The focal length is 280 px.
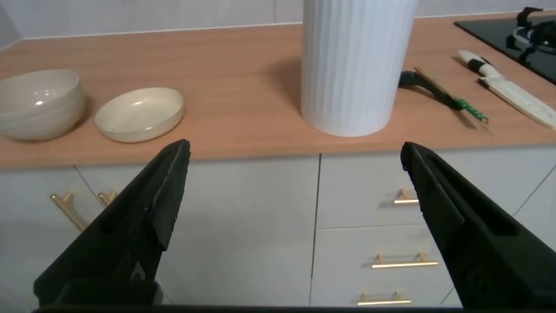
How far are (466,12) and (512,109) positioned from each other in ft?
1.71

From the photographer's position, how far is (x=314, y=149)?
1.309 feet

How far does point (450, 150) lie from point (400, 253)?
30.6 centimetres

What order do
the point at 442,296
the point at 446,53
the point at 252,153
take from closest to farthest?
the point at 252,153 → the point at 446,53 → the point at 442,296

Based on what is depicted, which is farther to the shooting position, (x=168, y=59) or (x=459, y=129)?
(x=168, y=59)

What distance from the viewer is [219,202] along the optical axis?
1.631 ft

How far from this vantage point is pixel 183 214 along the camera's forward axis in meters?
0.52

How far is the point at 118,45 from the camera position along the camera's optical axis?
761 millimetres

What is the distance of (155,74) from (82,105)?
0.19 m

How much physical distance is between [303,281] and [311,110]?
1.596ft

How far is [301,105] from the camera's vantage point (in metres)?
0.44

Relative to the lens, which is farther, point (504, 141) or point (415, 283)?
point (415, 283)

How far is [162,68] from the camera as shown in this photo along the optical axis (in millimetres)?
626

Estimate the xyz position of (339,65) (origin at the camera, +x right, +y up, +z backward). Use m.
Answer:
(0.074, 0.109, -0.342)

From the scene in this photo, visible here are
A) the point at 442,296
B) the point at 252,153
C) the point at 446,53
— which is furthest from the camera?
the point at 442,296

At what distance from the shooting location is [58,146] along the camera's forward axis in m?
0.42

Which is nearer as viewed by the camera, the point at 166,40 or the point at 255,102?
the point at 255,102

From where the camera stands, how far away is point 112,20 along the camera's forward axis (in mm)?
815

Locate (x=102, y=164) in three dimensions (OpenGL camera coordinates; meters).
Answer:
(-0.265, -0.013, -0.429)

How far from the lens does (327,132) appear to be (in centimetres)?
41.2

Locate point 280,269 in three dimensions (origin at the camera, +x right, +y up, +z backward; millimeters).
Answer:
(6, -266, -671)

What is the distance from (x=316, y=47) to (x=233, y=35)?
1.644ft

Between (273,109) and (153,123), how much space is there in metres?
0.20
